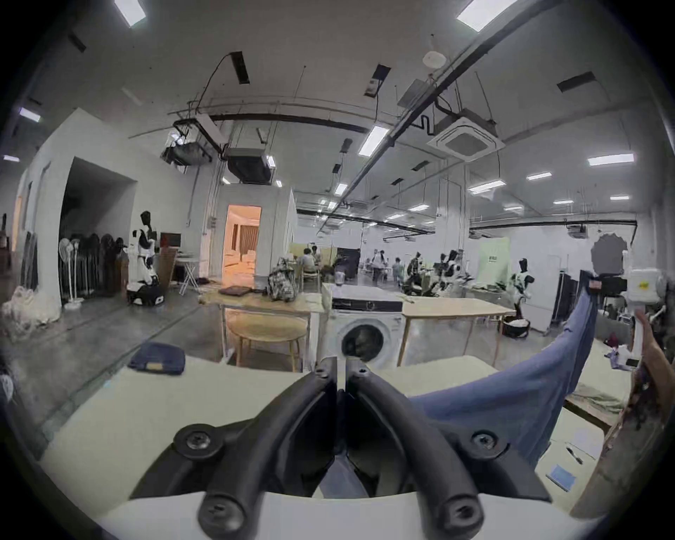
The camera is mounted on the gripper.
(1) Is the surface at [454, 312] less than 1 meter out from the lens?
1: No
2: Yes
Solution: 1
(2) Depth estimate for the surface at [488, 315], please.
1: 1.71 meters
2: 2.95 meters
3: 0.99 meters
4: 0.57 meters
Solution: 1
(3) What's the depth of the surface at [414, 314] in this frame?
1: 1.55 meters
2: 0.89 meters
Solution: 1
(4) Report the depth value at the surface at [184, 229].
1: 7.57 meters
2: 4.69 meters
Solution: 2
(5) How far is the surface at [480, 120] from where the picture was taken?
1: 1.91 meters
2: 3.10 meters
Solution: 1
(6) Give me the range from the camera to the surface at [174, 321].
1: 1.13 meters
2: 0.31 meters
3: 2.17 meters
4: 0.59 meters
Solution: 3
(7) Depth of the surface at [380, 367] from the viewer?
1: 1.56 meters
2: 0.41 meters
3: 0.80 meters
4: 0.21 meters
Solution: 1
